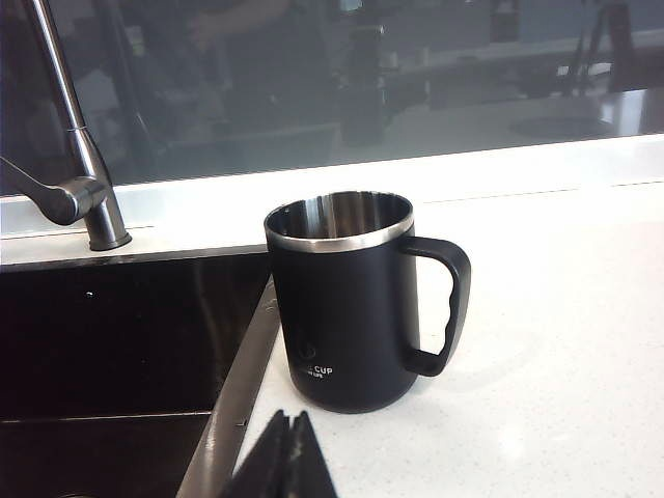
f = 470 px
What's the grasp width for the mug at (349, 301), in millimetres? About 105 millimetres
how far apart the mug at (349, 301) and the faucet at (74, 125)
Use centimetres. About 45.6 centimetres
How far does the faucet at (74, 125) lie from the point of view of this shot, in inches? About 21.1 inches
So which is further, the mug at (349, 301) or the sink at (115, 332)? The sink
